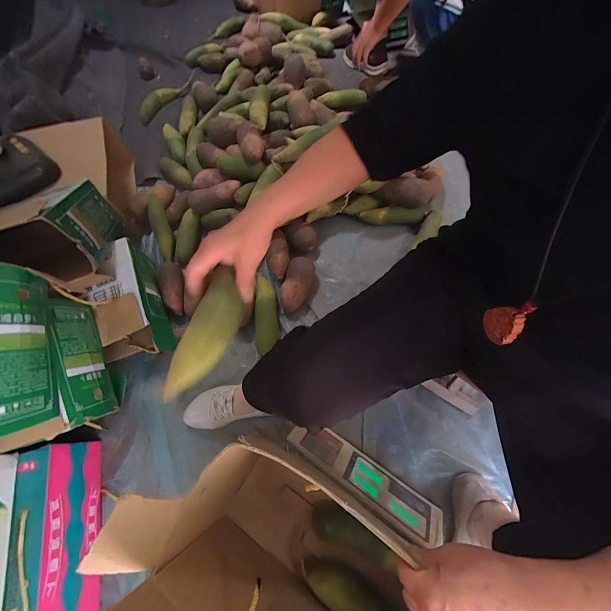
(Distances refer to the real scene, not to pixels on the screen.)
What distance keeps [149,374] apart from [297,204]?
617mm

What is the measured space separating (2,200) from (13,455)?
681mm

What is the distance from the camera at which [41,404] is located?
0.474 metres

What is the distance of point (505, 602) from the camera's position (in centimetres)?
22.7

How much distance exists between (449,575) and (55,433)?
63.9cm

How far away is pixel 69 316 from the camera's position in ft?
1.953

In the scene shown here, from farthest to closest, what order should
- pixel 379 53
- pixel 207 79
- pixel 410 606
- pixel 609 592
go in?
pixel 207 79
pixel 379 53
pixel 410 606
pixel 609 592

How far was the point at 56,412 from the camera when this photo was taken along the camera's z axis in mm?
499

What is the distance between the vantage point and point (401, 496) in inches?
22.43

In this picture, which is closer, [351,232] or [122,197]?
[351,232]

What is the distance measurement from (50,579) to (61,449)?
20.4 cm

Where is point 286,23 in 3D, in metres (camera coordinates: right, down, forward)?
(-0.089, -1.323, 1.320)

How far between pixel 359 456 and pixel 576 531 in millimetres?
340

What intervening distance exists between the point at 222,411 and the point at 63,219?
511 mm

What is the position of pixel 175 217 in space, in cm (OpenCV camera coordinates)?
(-42.0, -28.5, 90.8)

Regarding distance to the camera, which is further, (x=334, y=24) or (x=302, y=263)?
(x=334, y=24)

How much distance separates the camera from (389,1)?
873mm

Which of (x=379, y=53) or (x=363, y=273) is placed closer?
(x=363, y=273)

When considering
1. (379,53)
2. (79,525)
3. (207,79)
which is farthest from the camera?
(207,79)

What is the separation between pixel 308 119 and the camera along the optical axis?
0.857 meters

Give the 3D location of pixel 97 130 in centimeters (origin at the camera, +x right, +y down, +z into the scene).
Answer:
(-67.6, -56.9, 91.6)

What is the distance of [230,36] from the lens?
1.324 meters

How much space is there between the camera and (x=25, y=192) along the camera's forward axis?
79.6 cm
